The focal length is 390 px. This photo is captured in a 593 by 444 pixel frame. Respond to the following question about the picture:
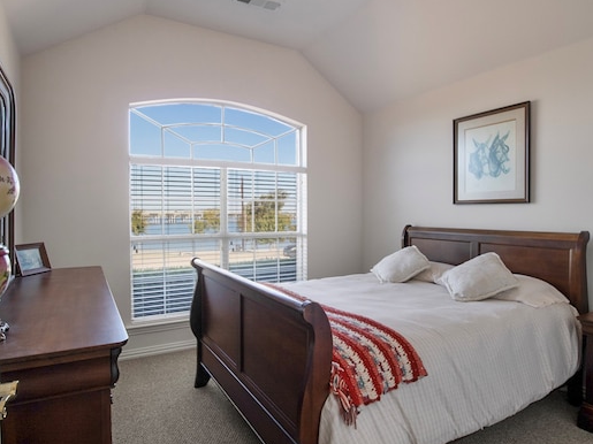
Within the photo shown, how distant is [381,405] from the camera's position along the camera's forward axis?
5.44 ft

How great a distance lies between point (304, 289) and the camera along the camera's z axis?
10.1 ft

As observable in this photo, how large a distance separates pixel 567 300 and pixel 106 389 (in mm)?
2950

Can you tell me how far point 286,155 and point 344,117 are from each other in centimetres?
91

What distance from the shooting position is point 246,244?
4276 mm

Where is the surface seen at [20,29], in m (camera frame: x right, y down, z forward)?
(-1.93, -1.34, 2.68)

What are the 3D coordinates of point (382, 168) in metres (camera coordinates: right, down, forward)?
(1.02, -0.63, 4.58)

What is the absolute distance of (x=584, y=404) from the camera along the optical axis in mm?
2423

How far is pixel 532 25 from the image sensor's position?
2899mm

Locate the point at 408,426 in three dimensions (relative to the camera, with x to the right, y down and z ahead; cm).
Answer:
(49, 90, 171)

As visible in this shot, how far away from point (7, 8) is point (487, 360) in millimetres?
3509

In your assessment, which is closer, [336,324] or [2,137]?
[336,324]

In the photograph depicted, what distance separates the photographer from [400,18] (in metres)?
3.40

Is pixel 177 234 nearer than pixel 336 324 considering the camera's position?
No

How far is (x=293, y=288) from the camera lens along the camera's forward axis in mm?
3106

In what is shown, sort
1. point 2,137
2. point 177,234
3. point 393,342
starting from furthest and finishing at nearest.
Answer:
1. point 177,234
2. point 2,137
3. point 393,342

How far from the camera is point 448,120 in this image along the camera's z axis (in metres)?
3.82

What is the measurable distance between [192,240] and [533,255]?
308 cm

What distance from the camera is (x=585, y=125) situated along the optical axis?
284 cm

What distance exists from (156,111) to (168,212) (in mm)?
1002

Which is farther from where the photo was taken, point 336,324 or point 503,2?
point 503,2

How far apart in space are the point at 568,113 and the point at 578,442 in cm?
225

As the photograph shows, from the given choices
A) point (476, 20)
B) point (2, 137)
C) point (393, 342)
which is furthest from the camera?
point (476, 20)
